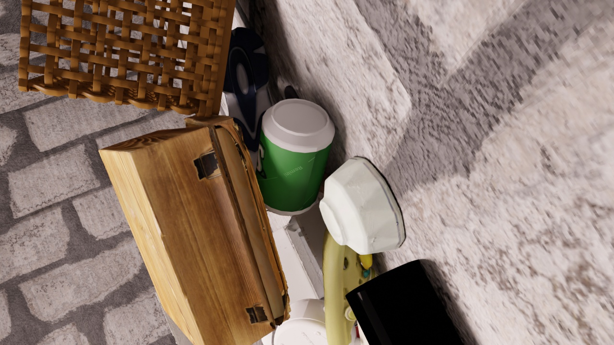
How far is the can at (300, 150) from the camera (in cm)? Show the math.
Edge pixels: (302, 99), (285, 215)
Real size parallel to the image plane ≈ 14.9 cm
Apparent size = √((302 − 285)² + (215 − 99)²) = 117 px
Focal length ≈ 440 px
Distance from the camera = focal length × real size / apparent size = 440 × 14.9 / 117 = 56.0 cm
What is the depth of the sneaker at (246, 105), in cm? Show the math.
Edge pixels: (236, 28), (257, 166)
Real size parallel to the image plane ≈ 23.8 cm
Apparent size = √((257 − 236)² + (166 − 28)²) = 140 px
Distance from the camera = focal length × real size / apparent size = 440 × 23.8 / 140 = 74.8 cm
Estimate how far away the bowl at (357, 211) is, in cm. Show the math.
Edge pixels: (347, 160), (392, 250)
Real size parallel to the image plane ≈ 11.6 cm
Apparent size = √((392 − 347)² + (250 − 160)²) = 101 px
Distance from the camera = focal length × real size / apparent size = 440 × 11.6 / 101 = 50.5 cm
